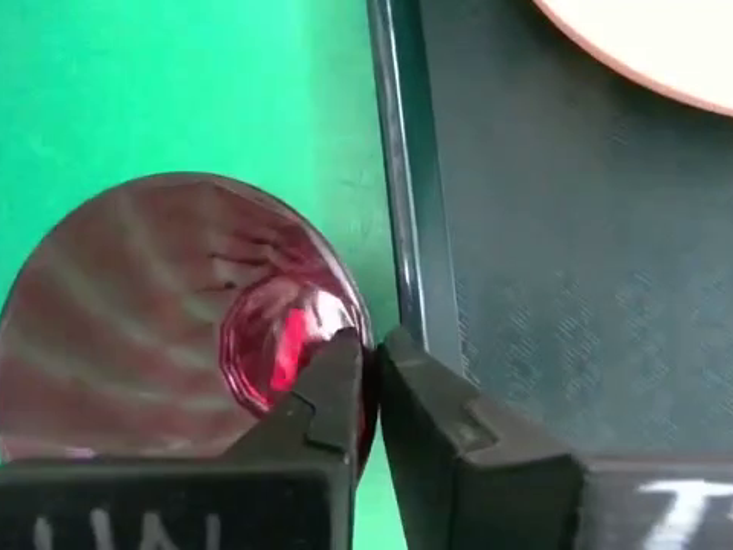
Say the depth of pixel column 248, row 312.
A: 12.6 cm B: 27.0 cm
A
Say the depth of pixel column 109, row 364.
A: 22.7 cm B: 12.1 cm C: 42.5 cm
B
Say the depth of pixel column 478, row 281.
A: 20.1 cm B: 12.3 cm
A
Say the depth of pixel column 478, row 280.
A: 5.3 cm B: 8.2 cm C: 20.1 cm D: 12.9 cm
C
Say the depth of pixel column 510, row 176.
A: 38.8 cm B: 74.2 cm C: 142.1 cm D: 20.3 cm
D
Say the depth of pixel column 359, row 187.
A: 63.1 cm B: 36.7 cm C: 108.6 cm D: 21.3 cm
D
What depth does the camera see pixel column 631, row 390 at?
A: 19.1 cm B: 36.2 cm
A
